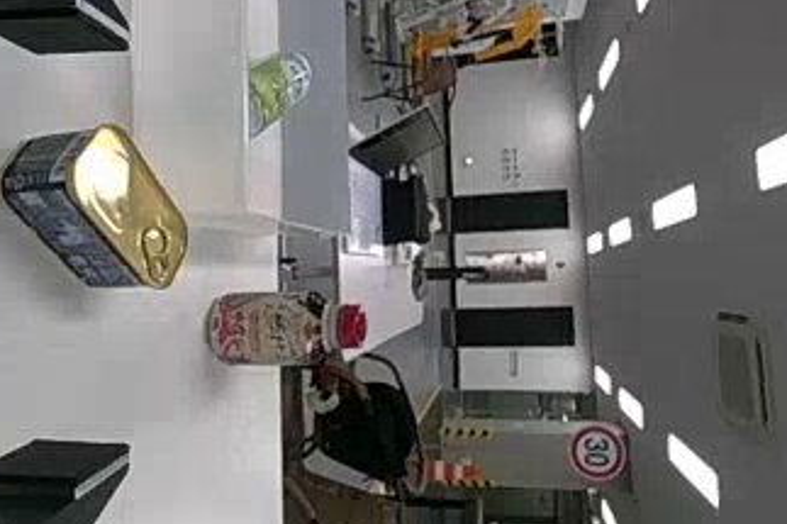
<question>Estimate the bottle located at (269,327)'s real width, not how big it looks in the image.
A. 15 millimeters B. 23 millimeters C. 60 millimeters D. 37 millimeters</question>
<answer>C</answer>
